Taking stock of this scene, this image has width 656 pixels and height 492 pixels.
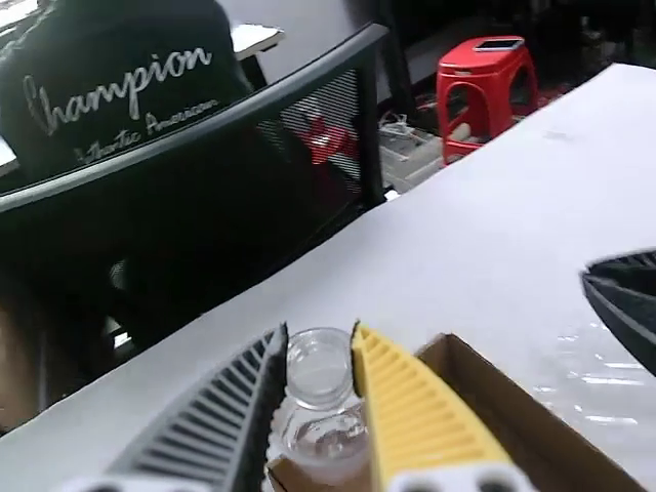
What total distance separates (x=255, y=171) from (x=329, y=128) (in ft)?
0.378

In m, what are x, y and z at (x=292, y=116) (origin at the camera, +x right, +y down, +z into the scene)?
(-0.045, -0.163, 0.574)

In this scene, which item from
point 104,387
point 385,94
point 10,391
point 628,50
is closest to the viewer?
point 104,387

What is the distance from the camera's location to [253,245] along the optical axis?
686 millimetres

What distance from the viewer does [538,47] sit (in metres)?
2.121

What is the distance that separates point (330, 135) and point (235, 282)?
0.258 metres

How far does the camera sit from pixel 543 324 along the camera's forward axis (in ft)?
1.236

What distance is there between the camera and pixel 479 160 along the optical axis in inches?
23.01

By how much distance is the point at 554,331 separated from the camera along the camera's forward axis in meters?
0.369

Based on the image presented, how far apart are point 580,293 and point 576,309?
1.7cm

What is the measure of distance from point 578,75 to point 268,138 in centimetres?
183.8

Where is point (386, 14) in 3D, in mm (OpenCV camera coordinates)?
(294, -1187, 2370)

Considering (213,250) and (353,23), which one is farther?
(353,23)

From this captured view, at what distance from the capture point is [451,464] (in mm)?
79

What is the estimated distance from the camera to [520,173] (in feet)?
1.763

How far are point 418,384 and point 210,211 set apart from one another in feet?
1.823

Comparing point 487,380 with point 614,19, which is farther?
point 614,19

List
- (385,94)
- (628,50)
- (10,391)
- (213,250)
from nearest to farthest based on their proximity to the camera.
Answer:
(213,250)
(10,391)
(628,50)
(385,94)

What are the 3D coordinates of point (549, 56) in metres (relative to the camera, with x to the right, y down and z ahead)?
(1.001, -0.866, 2.109)

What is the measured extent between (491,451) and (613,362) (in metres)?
0.317

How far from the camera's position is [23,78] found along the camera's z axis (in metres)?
0.620

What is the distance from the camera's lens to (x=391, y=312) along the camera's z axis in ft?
1.440

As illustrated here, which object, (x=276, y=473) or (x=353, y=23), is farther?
(x=353, y=23)
